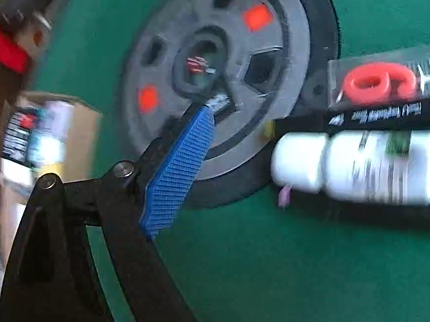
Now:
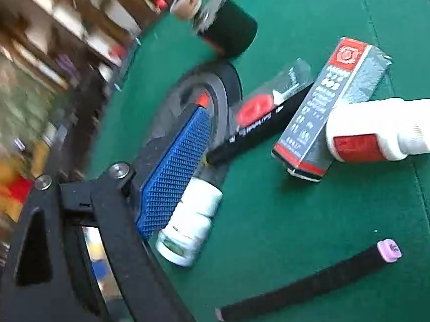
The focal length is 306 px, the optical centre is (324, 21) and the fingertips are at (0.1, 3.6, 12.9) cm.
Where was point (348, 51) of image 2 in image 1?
out of view
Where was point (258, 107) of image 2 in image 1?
[387, 82]
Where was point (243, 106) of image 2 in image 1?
[357, 70]
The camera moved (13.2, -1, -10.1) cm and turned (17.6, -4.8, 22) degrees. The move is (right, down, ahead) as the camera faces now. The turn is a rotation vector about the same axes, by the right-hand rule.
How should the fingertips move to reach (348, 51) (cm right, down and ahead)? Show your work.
In image 1: out of view, so can't triangulate
Estimated depth ≈ 21.2 cm
Right of the camera = (x − centre x) × depth ÷ focal length = (348 − 324) × 21.2 ÷ 306 = 1.7 cm
Down from the camera = (y − centre y) × depth ÷ focal length = (51 − 21) × 21.2 ÷ 306 = 2.1 cm
Offset = (right, down, depth) − fingertips = (1.7, 2.1, 21.2) − (0.1, 3.6, 12.9) = (1.6, -1.5, 8.3) cm
Between the fingers? no
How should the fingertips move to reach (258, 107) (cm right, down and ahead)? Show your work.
In image 1: (387, 82)
Lens distortion: small
Corrected for the turn = (387, 82) rotated by (-17.6, 4.8, -22) degrees = (462, 151)
Parallax in x = 462 − 258 = 204 px
Pixels from centre = 462 − 324 = 138 px
Depth = (focal length × move right − pixels from centre × move ahead) ÷ parallax = (306 × 13.2 − 138 × (-10.1)) ÷ 204 = (4039.2 − (-1393.8)) ÷ 204 = 5433 ÷ 204 = 26.6 cm
Right of the camera ≈ -6.0 cm
Down from the camera ≈ 7.9 cm
Offset = (right, down, depth) − fingertips = (-6.0, 7.9, 26.6) − (0.1, 3.6, 12.9) = (-6.1, 4.3, 13.7) cm
Between the fingers? no
